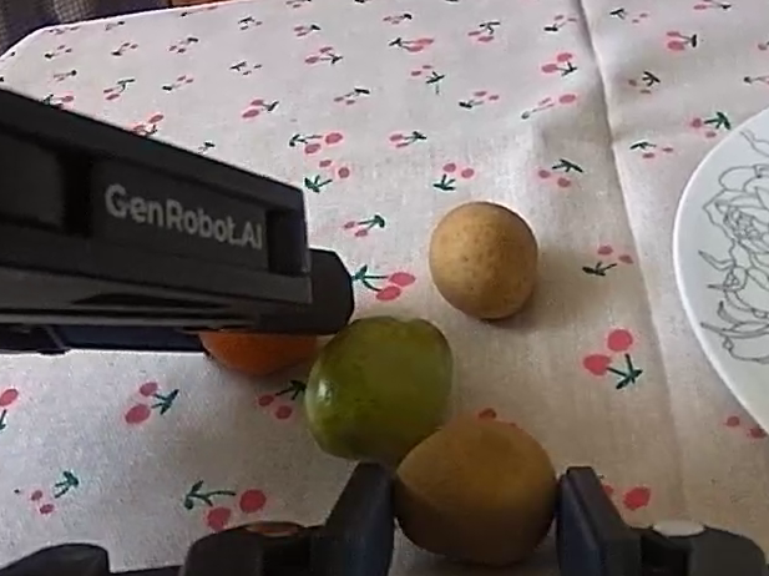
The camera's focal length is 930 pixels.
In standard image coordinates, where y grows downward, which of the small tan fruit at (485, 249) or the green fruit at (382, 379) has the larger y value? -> The green fruit.
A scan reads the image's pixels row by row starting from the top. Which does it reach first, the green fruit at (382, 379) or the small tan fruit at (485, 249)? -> The small tan fruit.
